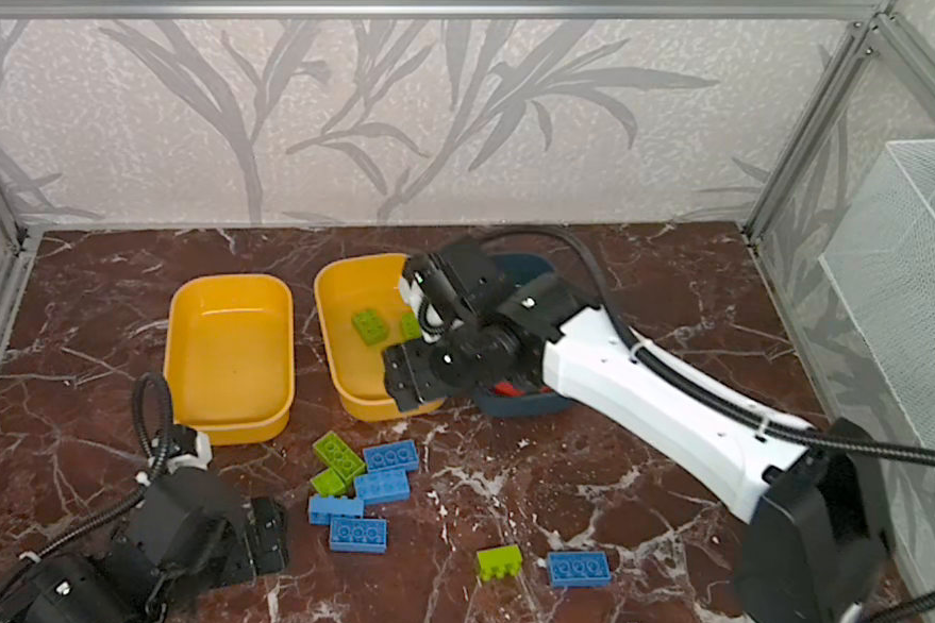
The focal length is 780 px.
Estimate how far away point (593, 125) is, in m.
1.140
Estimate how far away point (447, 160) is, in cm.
118.4
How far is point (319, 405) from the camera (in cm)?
102.9
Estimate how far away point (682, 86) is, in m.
1.089
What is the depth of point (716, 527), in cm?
92.0
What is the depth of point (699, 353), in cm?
108.6
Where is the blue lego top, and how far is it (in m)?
(384, 457), 0.955 m
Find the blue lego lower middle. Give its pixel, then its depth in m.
(347, 534), 0.901 m
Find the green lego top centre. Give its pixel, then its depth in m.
(341, 462), 0.953 m
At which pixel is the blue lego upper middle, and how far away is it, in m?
(379, 483), 0.939 m
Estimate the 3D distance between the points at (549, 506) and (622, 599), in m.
0.127
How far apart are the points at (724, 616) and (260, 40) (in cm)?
88.3
